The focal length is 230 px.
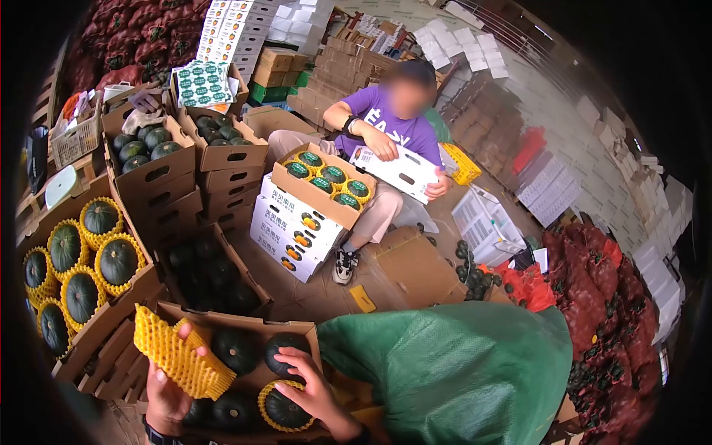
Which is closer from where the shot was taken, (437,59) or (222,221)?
(222,221)

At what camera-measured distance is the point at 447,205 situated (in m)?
2.003

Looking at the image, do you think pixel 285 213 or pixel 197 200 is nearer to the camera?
pixel 197 200

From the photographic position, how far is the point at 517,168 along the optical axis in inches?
143.63

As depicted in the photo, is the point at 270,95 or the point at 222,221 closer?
the point at 222,221

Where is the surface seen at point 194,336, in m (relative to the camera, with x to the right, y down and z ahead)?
(-0.227, 0.159, 0.212)

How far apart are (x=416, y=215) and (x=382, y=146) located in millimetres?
985

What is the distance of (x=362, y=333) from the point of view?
1.698 feet

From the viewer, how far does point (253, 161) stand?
70.4 centimetres

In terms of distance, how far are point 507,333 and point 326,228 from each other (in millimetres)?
631

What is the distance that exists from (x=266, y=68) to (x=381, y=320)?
5.825 feet

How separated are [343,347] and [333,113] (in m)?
0.770

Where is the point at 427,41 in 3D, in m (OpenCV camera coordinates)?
(1.083, -2.995, 2.869)

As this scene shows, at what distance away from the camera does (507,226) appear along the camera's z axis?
70.83 inches

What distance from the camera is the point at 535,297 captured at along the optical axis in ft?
4.854

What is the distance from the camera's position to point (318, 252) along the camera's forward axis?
828 mm

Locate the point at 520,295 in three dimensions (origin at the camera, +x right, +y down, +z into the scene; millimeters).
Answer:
(1354, 665, 1550)

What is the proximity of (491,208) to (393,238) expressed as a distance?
1.157m

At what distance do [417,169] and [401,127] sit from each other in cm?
26.5

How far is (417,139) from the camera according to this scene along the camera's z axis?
3.151ft

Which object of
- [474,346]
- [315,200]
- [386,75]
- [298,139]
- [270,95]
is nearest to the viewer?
[474,346]

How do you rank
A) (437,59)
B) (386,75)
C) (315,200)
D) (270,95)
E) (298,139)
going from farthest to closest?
(437,59) > (270,95) > (298,139) > (386,75) > (315,200)

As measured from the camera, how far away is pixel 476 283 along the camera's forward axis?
1.405m
